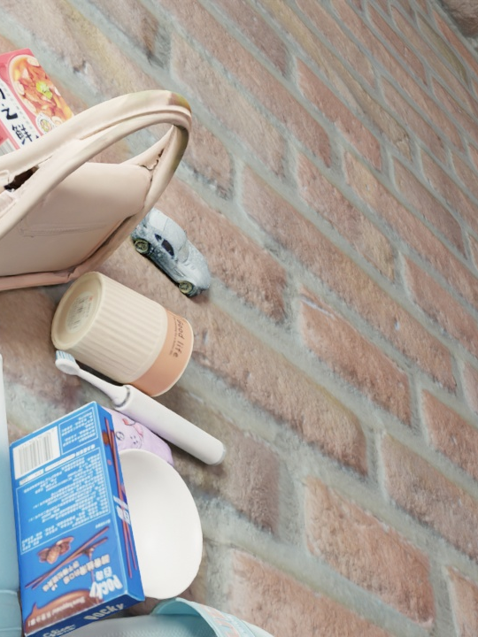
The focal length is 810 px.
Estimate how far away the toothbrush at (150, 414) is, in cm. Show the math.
Edge pixels: (55, 355), (223, 458)
Physical span parallel to the image plane ≈ 18.1 cm
Apparent span = √((223 - 55)² + (458 - 355)²) = 197 px
Distance = focal length × physical span / apparent span = 810 × 18.1 / 197 = 74.4 cm
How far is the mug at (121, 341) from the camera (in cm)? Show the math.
Edge pixels: (60, 300), (186, 367)
Physical span parallel to the image plane ≈ 13.3 cm
Apparent span = √((186 - 60)² + (367 - 300)²) = 143 px
Distance = focal length × physical span / apparent span = 810 × 13.3 / 143 = 75.3 cm
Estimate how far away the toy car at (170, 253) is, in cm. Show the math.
Edge pixels: (140, 222), (209, 287)
Physical span parallel to the image plane ≈ 10.5 cm
Apparent span = √((209 - 140)² + (287 - 222)²) = 95 px
Distance = focal length × physical span / apparent span = 810 × 10.5 / 95 = 89.5 cm
